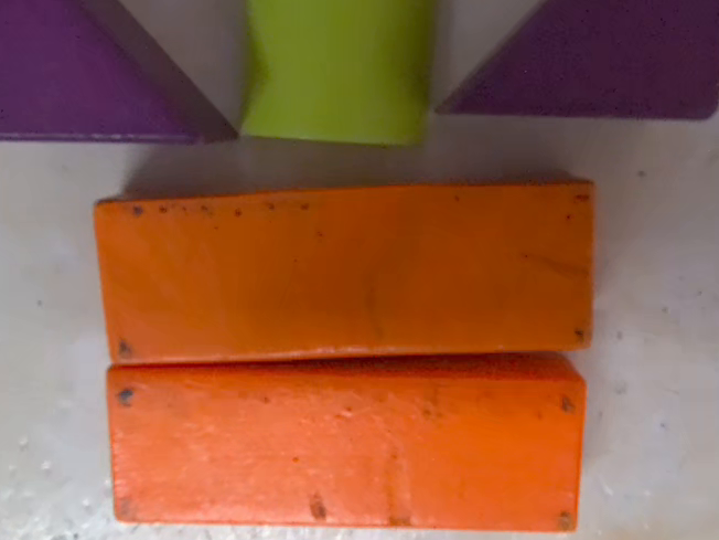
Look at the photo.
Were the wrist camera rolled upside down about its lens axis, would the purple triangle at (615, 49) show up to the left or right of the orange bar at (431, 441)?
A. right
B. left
B
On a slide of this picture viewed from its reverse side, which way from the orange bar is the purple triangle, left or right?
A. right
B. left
B
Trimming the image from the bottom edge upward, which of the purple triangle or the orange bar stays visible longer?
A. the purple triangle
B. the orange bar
A
